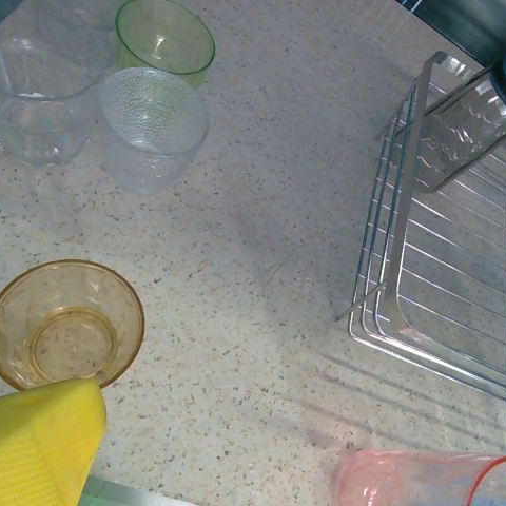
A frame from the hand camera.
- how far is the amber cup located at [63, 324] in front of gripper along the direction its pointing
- 6.1 in
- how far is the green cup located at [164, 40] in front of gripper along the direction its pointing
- 12.8 in
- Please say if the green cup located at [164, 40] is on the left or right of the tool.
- Left
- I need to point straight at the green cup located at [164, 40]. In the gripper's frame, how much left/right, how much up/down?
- Left: 4.9 in / up: 3.0 in
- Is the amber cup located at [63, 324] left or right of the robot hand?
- Left
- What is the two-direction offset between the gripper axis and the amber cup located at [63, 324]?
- Left: 6.5 in / down: 3.8 in
